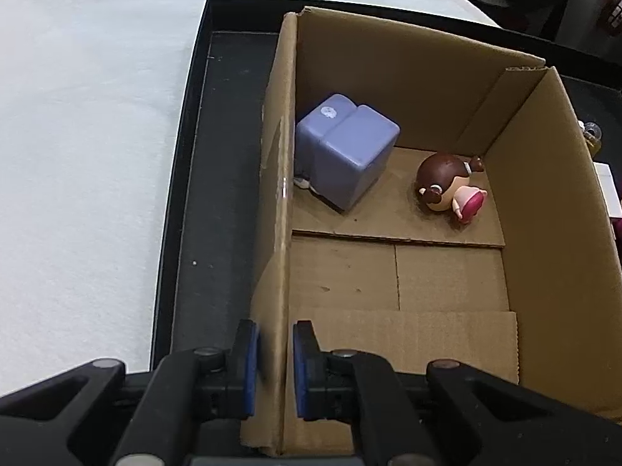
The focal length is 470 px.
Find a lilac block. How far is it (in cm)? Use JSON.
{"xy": [349, 161], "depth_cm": 22.6}
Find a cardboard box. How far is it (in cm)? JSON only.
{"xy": [518, 293], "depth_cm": 23.1}
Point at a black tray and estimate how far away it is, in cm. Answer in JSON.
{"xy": [206, 258], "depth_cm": 25.2}
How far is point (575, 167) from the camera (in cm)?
19.2
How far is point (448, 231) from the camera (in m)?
0.256
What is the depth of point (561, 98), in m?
0.202
